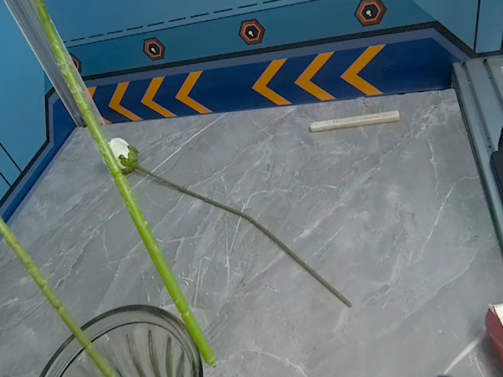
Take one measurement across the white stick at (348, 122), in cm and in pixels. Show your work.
Actual size: about 13.4 cm
Edge pixels: (309, 128), (399, 115)
Size in the image = sqrt((399 - 309)^2 + (128 - 115)^2) = 91 px
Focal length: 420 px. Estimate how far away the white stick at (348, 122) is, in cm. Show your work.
Distance from the camera = focal length * actual size / size in the image = 420 * 13.4 / 91 = 61.8 cm
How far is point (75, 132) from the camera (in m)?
0.883
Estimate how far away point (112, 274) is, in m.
0.567
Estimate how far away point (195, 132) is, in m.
0.755
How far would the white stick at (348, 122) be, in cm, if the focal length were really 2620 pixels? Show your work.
Distance from the camera = focal length * actual size / size in the image = 2620 * 13.4 / 91 = 385.8 cm
